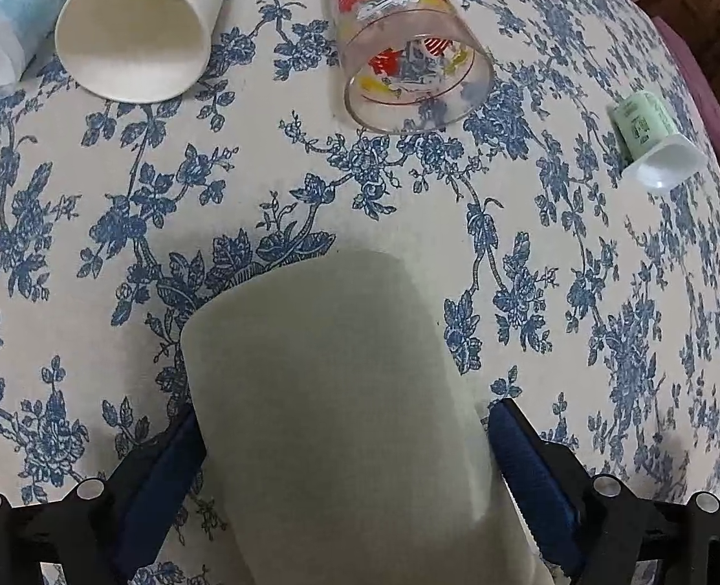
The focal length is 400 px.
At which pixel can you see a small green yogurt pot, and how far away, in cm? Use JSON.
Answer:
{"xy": [654, 144], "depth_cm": 21.0}

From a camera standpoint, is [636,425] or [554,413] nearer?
[554,413]

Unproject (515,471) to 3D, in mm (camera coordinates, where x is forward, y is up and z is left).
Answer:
(97, -50, -44)

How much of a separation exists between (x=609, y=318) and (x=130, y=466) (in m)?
0.24

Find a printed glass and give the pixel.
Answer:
(409, 47)

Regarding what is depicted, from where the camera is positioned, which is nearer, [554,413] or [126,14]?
[126,14]

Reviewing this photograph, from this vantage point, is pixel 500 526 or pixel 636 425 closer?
pixel 500 526

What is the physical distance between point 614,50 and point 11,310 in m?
0.54

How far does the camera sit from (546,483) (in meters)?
0.08

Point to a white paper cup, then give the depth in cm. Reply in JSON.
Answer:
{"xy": [143, 34], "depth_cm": 11.7}

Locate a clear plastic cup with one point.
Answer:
(21, 15)

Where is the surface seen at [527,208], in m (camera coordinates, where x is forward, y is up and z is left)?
(0.199, 0.046, -0.091)

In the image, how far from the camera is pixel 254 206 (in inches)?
6.06

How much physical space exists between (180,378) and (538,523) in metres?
0.12

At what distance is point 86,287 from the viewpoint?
12.7 cm

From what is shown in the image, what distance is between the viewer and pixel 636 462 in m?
0.19

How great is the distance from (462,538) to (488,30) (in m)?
0.30

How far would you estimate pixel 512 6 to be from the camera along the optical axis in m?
0.26

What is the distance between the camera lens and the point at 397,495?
0.10 meters

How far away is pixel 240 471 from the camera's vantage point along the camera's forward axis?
0.10 m

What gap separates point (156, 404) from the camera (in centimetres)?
12.7
